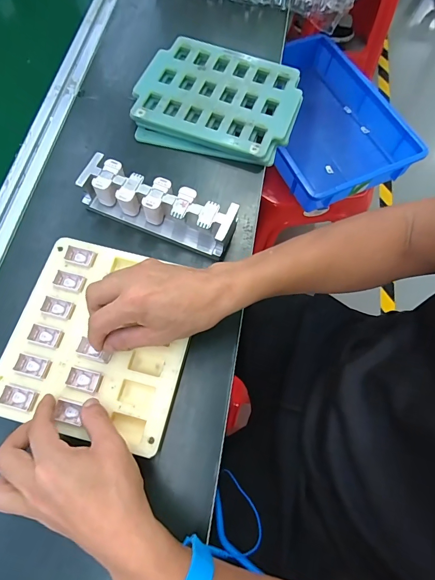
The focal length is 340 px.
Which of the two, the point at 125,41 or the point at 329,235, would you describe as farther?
the point at 125,41

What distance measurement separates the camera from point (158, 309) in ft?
0.97

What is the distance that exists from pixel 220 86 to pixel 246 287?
354 mm

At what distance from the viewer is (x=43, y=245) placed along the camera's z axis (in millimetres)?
414

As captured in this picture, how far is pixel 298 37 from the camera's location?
0.87 m

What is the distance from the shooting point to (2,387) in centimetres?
32.9

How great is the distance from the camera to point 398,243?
1.088ft

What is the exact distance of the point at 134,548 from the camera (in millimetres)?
236

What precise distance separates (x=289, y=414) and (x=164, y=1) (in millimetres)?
732

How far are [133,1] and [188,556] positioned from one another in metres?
0.79

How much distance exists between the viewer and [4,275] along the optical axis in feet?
1.31

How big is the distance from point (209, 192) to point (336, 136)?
55.6cm

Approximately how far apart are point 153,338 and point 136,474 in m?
0.11

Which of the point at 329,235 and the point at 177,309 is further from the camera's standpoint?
the point at 329,235

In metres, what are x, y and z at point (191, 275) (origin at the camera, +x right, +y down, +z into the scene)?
(-0.025, -0.013, 0.321)

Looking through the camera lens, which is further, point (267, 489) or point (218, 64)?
point (218, 64)

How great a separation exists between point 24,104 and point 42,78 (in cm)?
8.6

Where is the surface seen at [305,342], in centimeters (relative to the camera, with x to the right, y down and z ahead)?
(13.4, 8.0, 52.5)

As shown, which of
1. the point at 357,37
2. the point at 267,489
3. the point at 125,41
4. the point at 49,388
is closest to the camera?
the point at 49,388

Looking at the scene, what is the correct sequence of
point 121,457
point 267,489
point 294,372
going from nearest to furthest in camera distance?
point 121,457, point 267,489, point 294,372

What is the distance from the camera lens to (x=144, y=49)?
1.924 feet

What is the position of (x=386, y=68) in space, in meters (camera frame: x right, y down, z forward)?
(0.833, -1.097, 1.746)

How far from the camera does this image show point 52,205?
448mm
